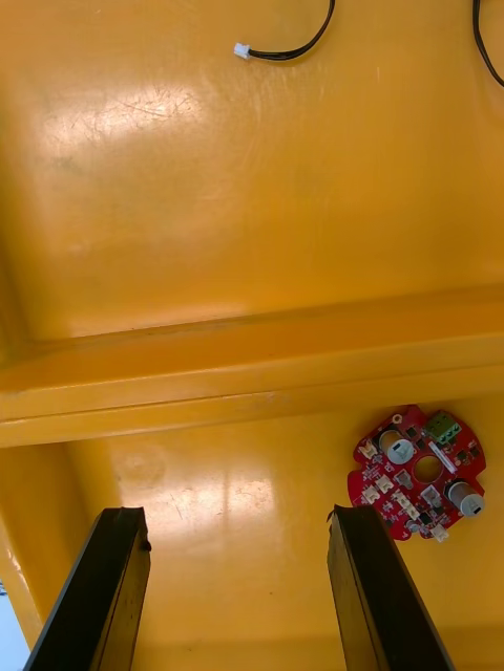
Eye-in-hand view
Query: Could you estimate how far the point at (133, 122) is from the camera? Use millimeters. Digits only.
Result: 220
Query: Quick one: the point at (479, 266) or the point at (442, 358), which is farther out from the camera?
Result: point at (479, 266)
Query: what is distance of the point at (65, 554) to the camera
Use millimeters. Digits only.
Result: 270
